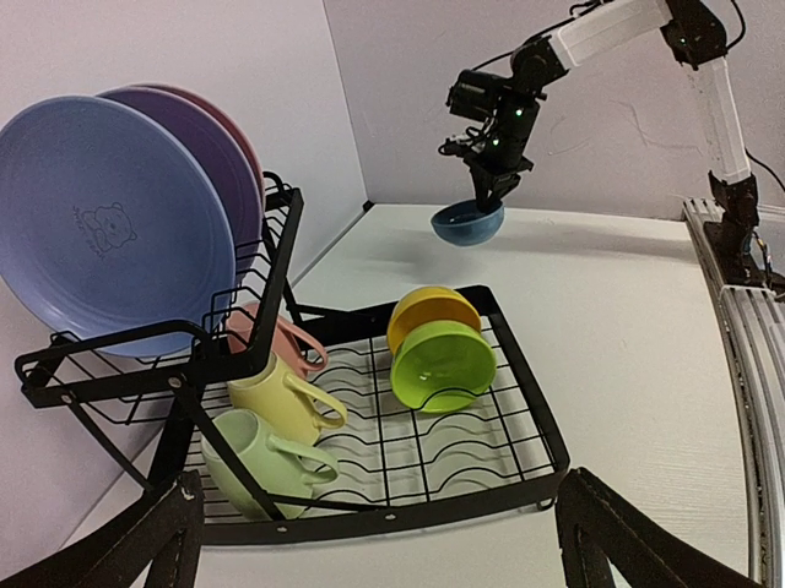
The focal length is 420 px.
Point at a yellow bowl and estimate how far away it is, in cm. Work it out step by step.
Location: (432, 303)
Opposite edges: (388, 326), (469, 304)
Apparent size = √((469 - 388)² + (326 - 304)²) = 84 px
Physical size ≈ 9.7 cm
Distance from the camera = focal length · physical size / apparent size = 420 · 9.7 / 84 = 48.5 cm
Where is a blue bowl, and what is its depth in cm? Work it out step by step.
Location: (459, 223)
Opposite edges: (432, 222), (501, 222)
Apparent size = 501 - 432 = 69 px
Physical size ≈ 10.5 cm
Distance from the camera = focal length · physical size / apparent size = 420 · 10.5 / 69 = 63.9 cm
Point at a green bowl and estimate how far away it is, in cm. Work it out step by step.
Location: (445, 361)
Opposite edges: (393, 366), (494, 366)
Apparent size = 494 - 393 = 101 px
Physical size ≈ 10.6 cm
Distance from the camera = focal length · physical size / apparent size = 420 · 10.6 / 101 = 44.1 cm
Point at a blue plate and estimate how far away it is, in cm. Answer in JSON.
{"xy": [115, 233], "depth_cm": 24.5}
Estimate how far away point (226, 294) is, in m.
0.257
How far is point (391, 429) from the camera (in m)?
0.442
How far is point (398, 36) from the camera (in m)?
0.764
